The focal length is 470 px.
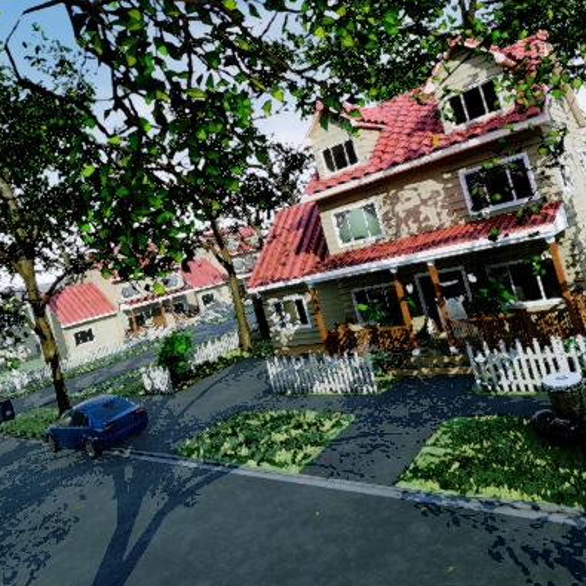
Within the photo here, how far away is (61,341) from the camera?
43.3 metres

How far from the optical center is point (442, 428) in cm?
1087

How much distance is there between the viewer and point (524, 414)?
34.3 feet

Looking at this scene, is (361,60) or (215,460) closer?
(215,460)

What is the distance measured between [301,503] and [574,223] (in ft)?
35.6

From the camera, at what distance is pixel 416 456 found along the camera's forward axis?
32.9 feet

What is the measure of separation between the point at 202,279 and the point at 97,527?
149 ft

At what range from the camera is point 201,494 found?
35.7 ft

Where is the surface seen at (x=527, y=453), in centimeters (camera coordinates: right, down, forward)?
(409, 271, 895)

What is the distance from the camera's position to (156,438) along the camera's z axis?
50.6ft

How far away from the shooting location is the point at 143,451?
14.5 meters

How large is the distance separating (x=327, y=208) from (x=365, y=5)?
14.2m

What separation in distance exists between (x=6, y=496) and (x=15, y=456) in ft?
14.1

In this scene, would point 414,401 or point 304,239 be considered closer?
point 414,401

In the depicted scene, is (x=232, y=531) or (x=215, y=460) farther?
(x=215, y=460)

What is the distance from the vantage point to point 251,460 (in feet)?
38.5

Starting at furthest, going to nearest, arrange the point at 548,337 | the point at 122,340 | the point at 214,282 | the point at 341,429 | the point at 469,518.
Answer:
1. the point at 214,282
2. the point at 122,340
3. the point at 548,337
4. the point at 341,429
5. the point at 469,518

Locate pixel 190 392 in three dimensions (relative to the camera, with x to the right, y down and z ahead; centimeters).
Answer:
(-418, 386, 1990)

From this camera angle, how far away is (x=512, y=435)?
9779mm

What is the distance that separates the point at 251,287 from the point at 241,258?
37.1m

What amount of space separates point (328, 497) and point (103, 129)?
7.82 meters

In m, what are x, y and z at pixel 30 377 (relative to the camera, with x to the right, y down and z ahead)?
(-19.52, 6.00, 35.88)

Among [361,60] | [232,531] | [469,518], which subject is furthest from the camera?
[361,60]
